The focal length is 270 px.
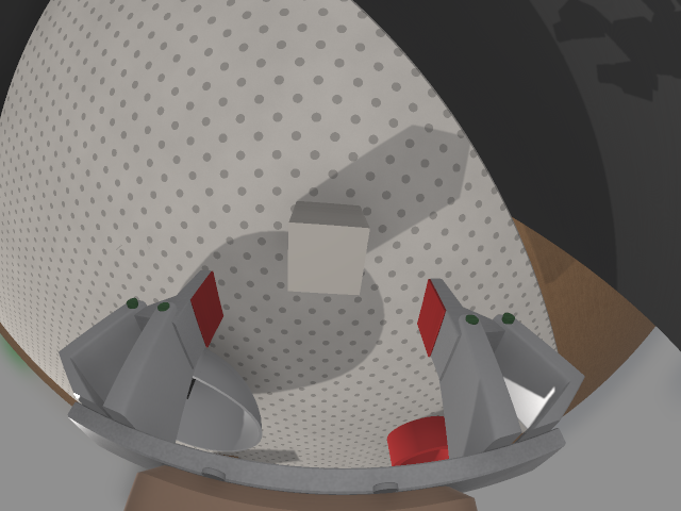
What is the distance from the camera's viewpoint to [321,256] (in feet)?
0.470

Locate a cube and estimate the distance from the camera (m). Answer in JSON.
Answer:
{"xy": [327, 248], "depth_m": 0.141}

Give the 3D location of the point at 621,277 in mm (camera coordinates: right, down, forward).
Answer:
(648, 50, 382)

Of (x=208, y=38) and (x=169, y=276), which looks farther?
(x=169, y=276)

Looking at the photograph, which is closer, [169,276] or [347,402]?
[169,276]

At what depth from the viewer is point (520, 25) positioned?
23.6 centimetres

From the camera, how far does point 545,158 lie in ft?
1.493

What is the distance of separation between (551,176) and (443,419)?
0.563 metres

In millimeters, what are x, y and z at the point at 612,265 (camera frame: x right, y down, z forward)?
(634, 24, 406)

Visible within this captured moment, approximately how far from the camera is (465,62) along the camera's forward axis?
451 millimetres

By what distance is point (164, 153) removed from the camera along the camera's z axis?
0.148 m

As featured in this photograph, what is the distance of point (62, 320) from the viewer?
0.689 ft

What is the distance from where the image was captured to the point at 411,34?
1.722 feet

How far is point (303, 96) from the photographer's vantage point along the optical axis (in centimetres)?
14.1

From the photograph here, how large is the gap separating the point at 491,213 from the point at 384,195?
85 millimetres

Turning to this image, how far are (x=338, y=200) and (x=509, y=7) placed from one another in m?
0.418

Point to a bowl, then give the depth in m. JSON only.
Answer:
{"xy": [217, 412], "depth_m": 0.247}

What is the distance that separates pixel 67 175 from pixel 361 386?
0.350 m

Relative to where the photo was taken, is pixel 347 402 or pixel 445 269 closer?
pixel 445 269
